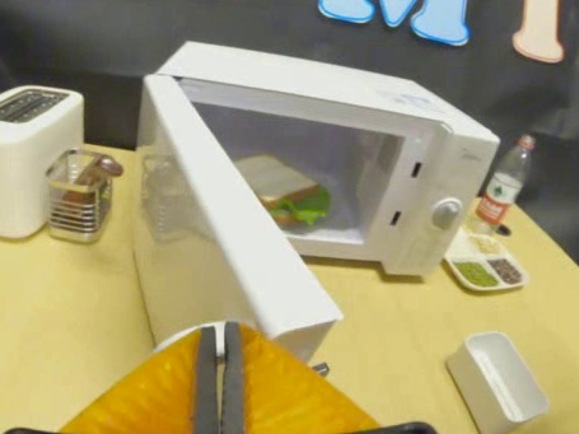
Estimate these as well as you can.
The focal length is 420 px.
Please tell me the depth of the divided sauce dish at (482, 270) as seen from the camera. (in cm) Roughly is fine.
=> 66 cm
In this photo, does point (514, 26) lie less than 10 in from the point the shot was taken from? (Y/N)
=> N
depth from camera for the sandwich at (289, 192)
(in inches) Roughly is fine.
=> 25 in
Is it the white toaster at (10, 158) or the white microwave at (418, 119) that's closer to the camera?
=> the white toaster
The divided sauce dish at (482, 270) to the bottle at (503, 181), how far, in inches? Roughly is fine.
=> 8 in
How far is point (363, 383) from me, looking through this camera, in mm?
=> 429 mm
